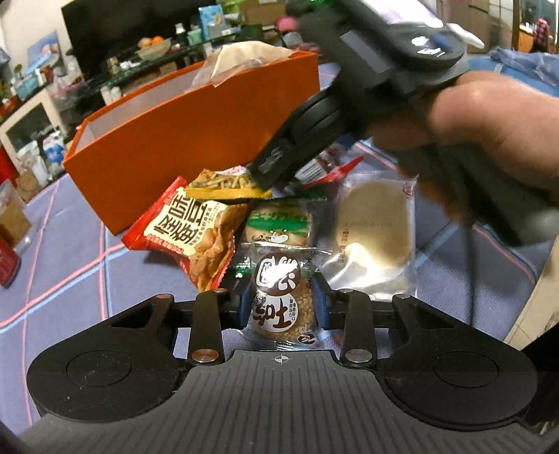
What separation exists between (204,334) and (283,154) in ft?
0.35

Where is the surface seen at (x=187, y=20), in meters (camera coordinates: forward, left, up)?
(1.208, 0.618, 1.267)

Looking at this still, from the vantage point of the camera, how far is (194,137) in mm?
227

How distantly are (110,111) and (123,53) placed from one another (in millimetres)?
1467

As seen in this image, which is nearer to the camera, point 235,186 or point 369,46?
point 369,46

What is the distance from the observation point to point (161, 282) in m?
0.19

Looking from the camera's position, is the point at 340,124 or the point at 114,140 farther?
the point at 114,140

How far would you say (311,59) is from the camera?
0.24 metres

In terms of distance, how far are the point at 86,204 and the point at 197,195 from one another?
0.811 ft

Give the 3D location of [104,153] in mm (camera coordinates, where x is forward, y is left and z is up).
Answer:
(184, 159, 58)

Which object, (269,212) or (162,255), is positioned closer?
(269,212)

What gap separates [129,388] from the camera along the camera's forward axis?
4.4 cm

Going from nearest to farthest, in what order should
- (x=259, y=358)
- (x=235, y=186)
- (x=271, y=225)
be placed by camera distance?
(x=259, y=358) < (x=271, y=225) < (x=235, y=186)

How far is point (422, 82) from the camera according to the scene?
8.0 centimetres

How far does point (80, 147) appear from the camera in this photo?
23.3 cm

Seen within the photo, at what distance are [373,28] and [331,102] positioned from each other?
0.148 ft

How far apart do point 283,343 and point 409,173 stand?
119mm

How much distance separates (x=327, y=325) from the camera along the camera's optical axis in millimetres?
98

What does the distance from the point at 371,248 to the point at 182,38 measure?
166.7 cm

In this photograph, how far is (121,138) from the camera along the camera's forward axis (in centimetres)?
18.7

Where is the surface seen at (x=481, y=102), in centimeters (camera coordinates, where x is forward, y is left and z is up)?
(6.6, -7.0, 4.2)

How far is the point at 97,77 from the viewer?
1120mm

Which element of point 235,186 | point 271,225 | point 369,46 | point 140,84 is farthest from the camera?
point 140,84
